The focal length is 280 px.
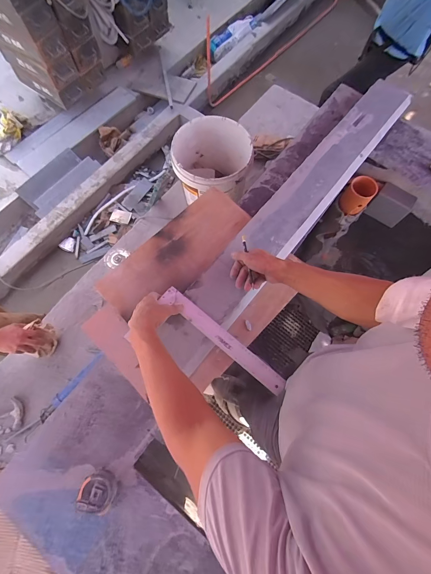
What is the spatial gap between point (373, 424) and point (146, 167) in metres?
2.603

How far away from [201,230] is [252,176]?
2.797 feet

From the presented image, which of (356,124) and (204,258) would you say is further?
(356,124)

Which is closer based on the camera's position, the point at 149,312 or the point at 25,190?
the point at 149,312

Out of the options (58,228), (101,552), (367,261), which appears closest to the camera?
(101,552)

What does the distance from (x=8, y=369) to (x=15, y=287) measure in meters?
1.072

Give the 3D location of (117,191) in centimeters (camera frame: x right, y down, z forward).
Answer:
(-81.2, -79.0, 231.1)

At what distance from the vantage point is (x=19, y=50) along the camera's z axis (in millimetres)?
1968

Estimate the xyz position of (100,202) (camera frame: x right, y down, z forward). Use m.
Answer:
(-0.923, -0.684, 2.254)

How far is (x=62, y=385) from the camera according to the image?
1.091m

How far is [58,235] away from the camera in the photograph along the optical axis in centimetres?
211.8

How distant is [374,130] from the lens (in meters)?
0.915

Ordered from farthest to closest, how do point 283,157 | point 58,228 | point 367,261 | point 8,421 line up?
point 58,228
point 367,261
point 8,421
point 283,157

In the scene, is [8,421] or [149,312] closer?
[149,312]

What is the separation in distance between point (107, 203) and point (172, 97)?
3.635 ft

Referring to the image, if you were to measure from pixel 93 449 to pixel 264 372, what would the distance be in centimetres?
42.2

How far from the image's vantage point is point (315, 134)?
0.931 m

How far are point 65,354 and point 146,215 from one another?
69.9cm

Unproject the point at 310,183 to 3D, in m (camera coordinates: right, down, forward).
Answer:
(0.281, -0.306, 0.830)

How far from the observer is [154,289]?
2.459 feet

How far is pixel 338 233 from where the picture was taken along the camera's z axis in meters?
1.095

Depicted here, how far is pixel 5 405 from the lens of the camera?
1.069 m

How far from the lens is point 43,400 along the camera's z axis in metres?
1.078
